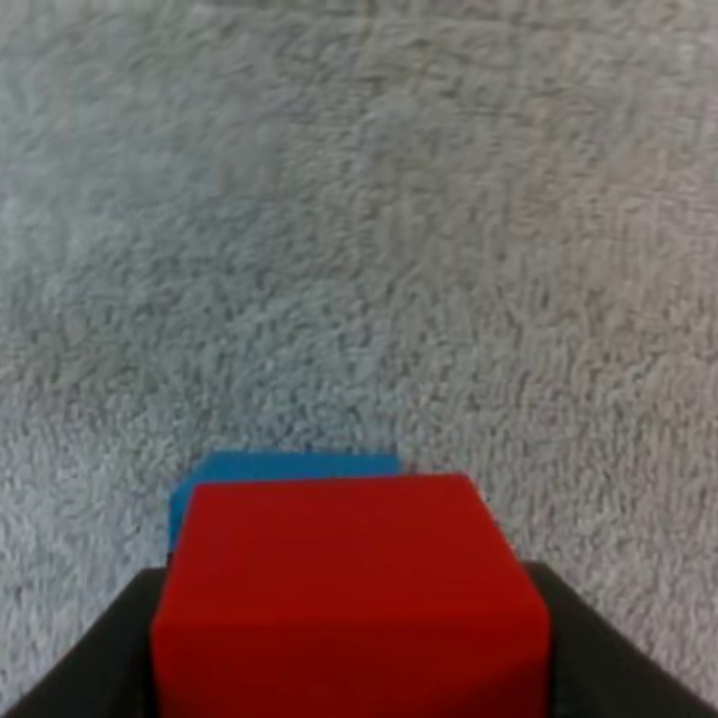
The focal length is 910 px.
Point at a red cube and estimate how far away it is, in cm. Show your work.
Position in the image: (349, 597)
Edges: (163, 596), (537, 596)
Size in pixels = 537 - 163 = 374 px
Real size ≈ 3.8 cm
Depth = focal length · real size / size in pixels = 910 · 3.8 / 374 = 9.2 cm
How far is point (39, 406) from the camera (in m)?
0.193
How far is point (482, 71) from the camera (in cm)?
18.5
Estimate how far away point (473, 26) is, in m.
0.185
